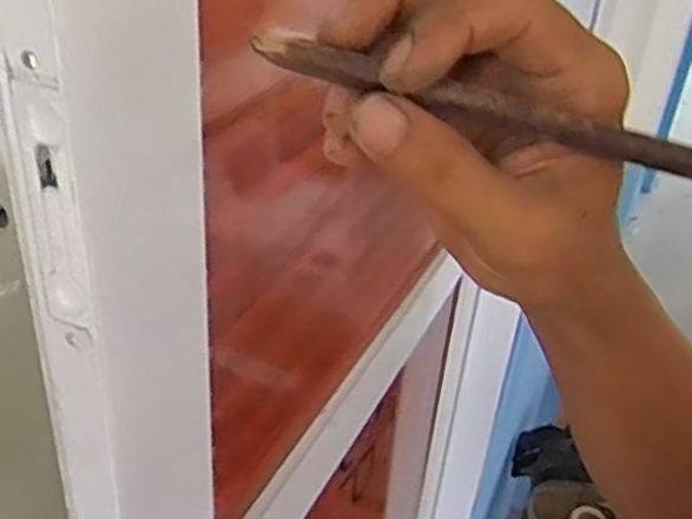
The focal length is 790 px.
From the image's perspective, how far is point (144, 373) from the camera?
398mm

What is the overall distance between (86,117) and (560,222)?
0.183 metres

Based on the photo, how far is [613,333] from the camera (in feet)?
1.022

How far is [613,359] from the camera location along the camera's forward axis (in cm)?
32.0

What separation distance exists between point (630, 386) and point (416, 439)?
1.094m

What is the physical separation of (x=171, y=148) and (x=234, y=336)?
1.253 ft

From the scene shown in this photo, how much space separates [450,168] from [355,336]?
50.9 cm

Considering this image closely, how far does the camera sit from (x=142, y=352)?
387 mm

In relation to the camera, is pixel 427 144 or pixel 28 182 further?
pixel 28 182

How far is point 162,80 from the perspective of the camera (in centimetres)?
34.2

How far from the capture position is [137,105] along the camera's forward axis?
335 millimetres

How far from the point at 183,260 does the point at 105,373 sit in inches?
2.62

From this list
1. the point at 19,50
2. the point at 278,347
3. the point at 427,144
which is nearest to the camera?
the point at 427,144

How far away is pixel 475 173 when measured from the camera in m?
0.238

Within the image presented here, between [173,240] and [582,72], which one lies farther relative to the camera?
[173,240]

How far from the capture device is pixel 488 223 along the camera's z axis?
0.786ft

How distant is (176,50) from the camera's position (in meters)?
0.342

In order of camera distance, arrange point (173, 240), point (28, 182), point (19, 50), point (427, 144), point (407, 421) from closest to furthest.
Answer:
point (427, 144)
point (19, 50)
point (28, 182)
point (173, 240)
point (407, 421)

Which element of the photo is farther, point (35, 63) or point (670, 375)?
point (670, 375)

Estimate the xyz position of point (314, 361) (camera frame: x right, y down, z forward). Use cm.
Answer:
(-3.0, 9.6, 74.6)

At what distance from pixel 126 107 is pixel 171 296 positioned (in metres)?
0.103

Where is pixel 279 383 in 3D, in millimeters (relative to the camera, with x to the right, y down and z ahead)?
(-62, 116, 746)

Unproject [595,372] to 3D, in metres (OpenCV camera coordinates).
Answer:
(0.105, 0.047, 0.328)
